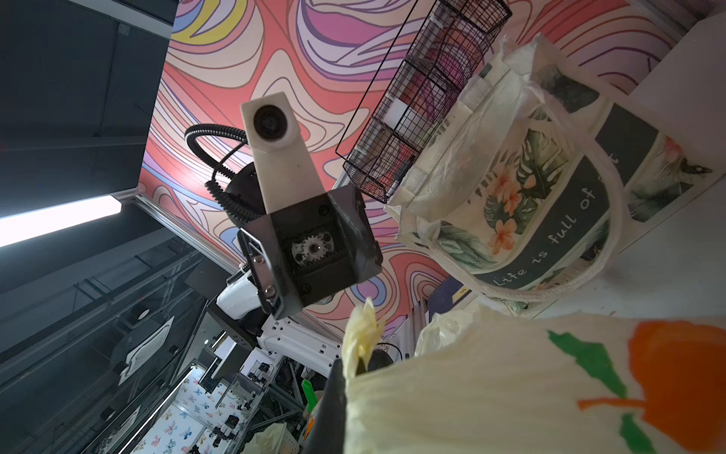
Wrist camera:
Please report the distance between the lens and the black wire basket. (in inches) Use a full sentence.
Along the camera's viewing axis, the black wire basket is 21.1 inches out.

